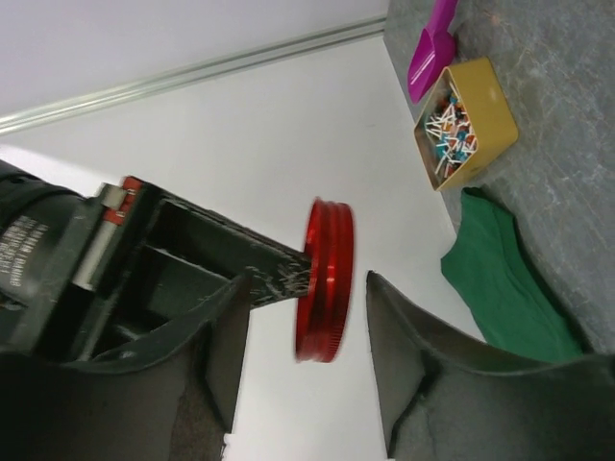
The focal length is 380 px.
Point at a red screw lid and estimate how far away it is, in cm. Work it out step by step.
Pixel: (330, 235)
Opposite edges: (316, 360), (335, 203)
Size in the image = sqrt((335 - 316)^2 + (360 - 203)^2) = 158 px
True size ≈ 5.7 cm
Depth = focal length * true size / size in the image = 380 * 5.7 / 158 = 13.7 cm
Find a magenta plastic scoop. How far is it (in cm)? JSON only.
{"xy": [434, 53], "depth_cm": 49.9}
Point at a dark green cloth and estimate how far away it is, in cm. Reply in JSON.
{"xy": [517, 321], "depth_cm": 51.2}
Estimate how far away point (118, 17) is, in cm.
63.4
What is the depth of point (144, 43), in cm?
70.0
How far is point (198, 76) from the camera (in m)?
0.794
